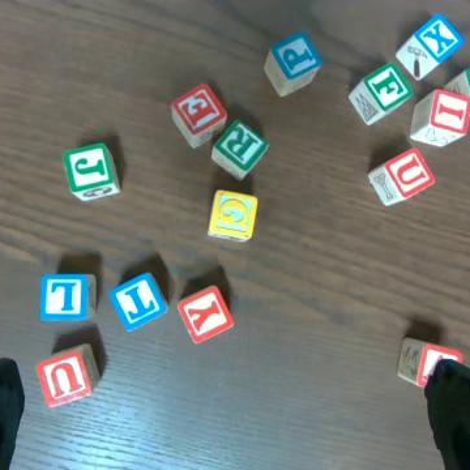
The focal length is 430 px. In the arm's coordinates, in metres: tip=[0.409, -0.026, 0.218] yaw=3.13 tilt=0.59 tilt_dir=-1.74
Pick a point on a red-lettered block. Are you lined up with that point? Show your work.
Red-lettered block: at (205, 312)
Where the gripper would land: (190, 320)
Gap right in the image ≈ 0.010 m
Gap up in the image ≈ 0.005 m
Image right, in the arm's axes = (cos(yaw), sin(yaw)) = (cos(3.13), sin(3.13)) = (-1.000, 0.012)
Image up, in the arm's axes = (-sin(yaw), cos(yaw)) = (-0.012, -1.000)
Move = gap right · image right + gap up · image up = 0.010 · (-1.000, 0.012) + 0.005 · (-0.012, -1.000) = (-0.010, -0.005) m
New position = tip + move = (0.409, -0.026) + (-0.010, -0.005) = (0.399, -0.031) m
Length of the move = √((-0.010)² + (-0.005)²) = 0.011 m
Lined up (within 0.02 m)? 0.011 < 0.02, so yes
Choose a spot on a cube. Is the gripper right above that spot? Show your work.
Cube: at (381, 92)
Where the gripper would land: (190, 320)
Gap right in the image ≈ 0.137 m
Gap up in the image ≈ 0.166 m
Image right, in the arm's axes = (cos(yaw), sin(yaw)) = (cos(3.13), sin(3.13)) = (-1.000, 0.012)
Image up, in the arm's axes = (-sin(yaw), cos(yaw)) = (-0.012, -1.000)
Move = gap right · image right + gap up · image up = 0.137 · (-1.000, 0.012) + 0.166 · (-0.012, -1.000) = (-0.139, -0.164) m
New position = tip + move = (0.409, -0.026) + (-0.139, -0.164) = (0.270, -0.190) m
Length of the move = √((-0.139)² + (-0.164)²) = 0.215 m
Lined up (within 0.02 m)? 0.215 ≥ 0.02, so no
